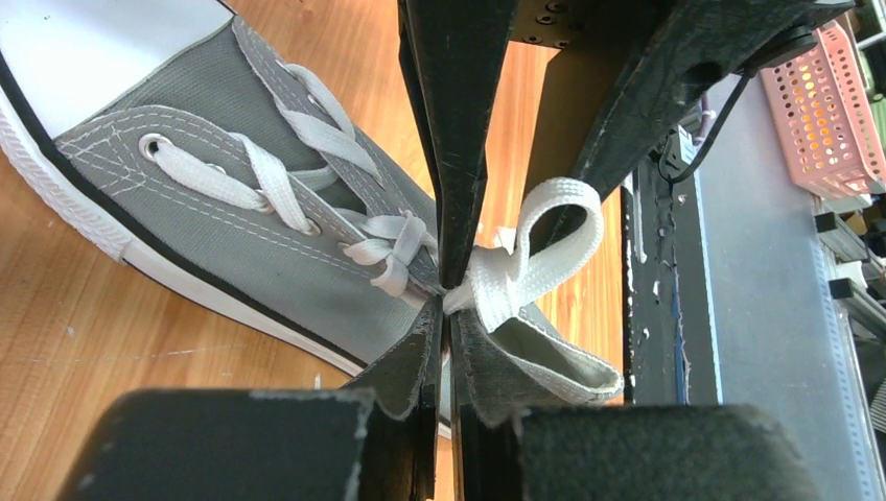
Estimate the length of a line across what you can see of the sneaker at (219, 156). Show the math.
Real size: about 8.2 cm
Edges: (135, 266), (291, 65)
Size in pixels = sqrt((291 - 135)^2 + (266 - 65)^2) = 254 px
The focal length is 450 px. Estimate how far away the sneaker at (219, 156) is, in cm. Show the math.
Depth = focal length * real size / size in pixels = 450 * 8.2 / 254 = 14.5 cm
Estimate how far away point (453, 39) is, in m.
0.080
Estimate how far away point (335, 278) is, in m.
0.166
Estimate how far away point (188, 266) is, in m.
0.142
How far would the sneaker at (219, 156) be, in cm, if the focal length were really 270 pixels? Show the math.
Depth = focal length * real size / size in pixels = 270 * 8.2 / 254 = 8.7 cm
